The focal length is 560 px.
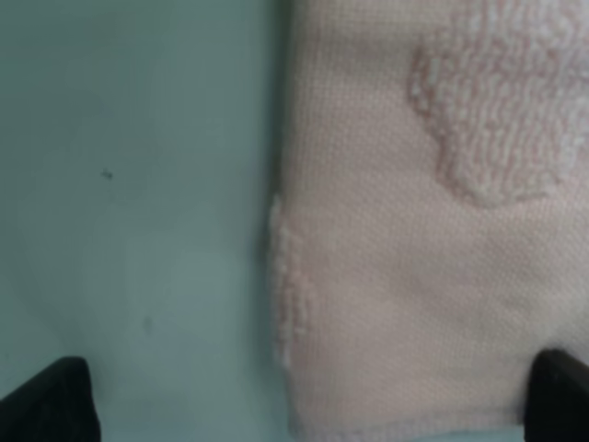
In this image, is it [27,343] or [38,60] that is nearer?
[38,60]

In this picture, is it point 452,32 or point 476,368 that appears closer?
point 452,32

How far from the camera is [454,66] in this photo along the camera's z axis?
0.087 metres

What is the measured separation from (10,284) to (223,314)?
0.044m

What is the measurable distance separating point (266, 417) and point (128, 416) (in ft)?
0.105

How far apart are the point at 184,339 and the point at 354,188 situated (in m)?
0.052

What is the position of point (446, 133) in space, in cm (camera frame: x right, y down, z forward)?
(2.5, -1.5, 9.2)

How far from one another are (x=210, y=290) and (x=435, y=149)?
53 millimetres

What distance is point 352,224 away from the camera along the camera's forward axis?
9.9 cm

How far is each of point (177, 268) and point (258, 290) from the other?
0.017 m

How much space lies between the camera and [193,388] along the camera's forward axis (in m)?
0.126

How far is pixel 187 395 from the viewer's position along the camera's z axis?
127mm

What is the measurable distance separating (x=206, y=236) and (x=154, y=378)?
0.039 metres

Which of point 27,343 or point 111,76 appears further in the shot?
point 27,343

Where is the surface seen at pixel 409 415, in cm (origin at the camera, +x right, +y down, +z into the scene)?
(2.3, 4.0, 11.7)

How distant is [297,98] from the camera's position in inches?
3.60

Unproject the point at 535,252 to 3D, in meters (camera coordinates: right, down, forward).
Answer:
(0.043, 0.005, 0.103)

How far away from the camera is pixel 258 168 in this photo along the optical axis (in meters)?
0.101

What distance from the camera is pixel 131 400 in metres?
0.128

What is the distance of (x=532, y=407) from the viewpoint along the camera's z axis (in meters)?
0.111

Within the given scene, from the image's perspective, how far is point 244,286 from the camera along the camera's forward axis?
113 millimetres
